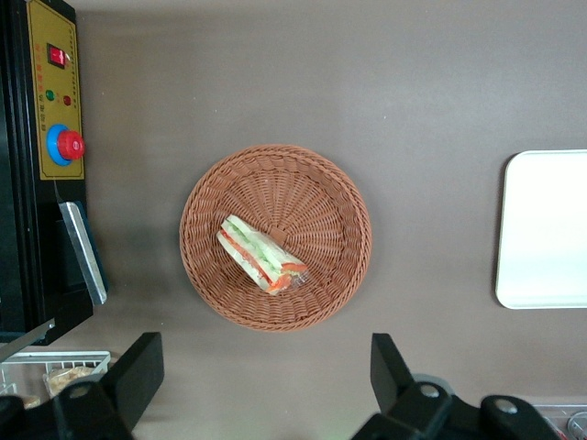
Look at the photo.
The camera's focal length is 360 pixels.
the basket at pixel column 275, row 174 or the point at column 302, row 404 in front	the basket at pixel column 275, row 174
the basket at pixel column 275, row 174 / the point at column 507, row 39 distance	409mm
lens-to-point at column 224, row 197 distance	573mm
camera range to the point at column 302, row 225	575mm
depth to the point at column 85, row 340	636mm
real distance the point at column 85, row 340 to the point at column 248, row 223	373mm
